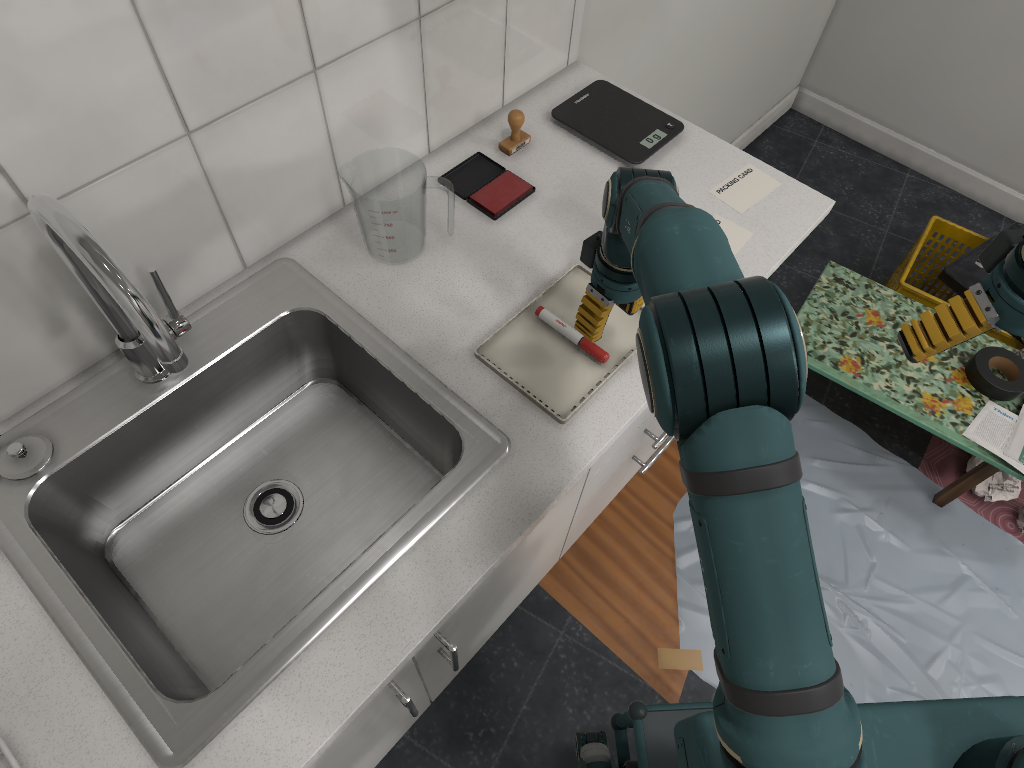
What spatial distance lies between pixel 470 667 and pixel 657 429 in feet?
2.402

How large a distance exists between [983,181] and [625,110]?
2054 millimetres

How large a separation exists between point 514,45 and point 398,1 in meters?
0.319

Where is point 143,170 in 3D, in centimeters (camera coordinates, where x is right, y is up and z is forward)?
(-46.3, 26.8, 82.8)

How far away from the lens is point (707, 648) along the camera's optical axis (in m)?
1.648

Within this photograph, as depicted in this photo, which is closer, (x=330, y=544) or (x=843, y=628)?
(x=330, y=544)

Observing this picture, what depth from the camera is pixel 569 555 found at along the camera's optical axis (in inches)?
69.32

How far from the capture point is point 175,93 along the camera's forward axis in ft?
2.625

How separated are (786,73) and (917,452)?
157.0 centimetres

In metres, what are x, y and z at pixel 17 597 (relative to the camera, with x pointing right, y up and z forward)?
(-0.578, -0.250, 0.770)

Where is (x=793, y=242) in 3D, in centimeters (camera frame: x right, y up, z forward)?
(49.2, 24.7, 115.1)

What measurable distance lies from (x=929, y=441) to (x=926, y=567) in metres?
0.417

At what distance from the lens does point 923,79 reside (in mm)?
2497

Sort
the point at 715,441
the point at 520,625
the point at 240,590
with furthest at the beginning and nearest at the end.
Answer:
the point at 520,625 → the point at 240,590 → the point at 715,441

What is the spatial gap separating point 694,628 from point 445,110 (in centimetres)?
134.8

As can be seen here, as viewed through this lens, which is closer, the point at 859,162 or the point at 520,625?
the point at 520,625

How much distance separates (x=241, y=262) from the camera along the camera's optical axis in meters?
1.042

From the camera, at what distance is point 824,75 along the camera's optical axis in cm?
273.3

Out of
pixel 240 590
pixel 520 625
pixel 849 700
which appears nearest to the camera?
pixel 849 700

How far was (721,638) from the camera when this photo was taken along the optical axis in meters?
0.425

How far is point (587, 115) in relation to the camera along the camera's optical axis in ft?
4.229

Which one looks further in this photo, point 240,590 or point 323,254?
point 323,254

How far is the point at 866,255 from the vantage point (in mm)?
2427
